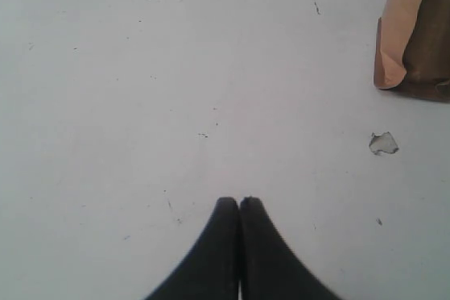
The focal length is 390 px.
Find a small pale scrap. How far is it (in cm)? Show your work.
Location: (383, 143)
Endpoints: (369, 144), (396, 142)
Size in pixels = √((396 − 369)² + (144 − 142)²) = 27 px
Real size ≈ 1.9 cm
Depth = focal length × real size ÷ size in pixels = 390 × 1.9 ÷ 27 = 27.4 cm
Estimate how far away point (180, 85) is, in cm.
36.5
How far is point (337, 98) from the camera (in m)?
0.336
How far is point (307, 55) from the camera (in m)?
0.384
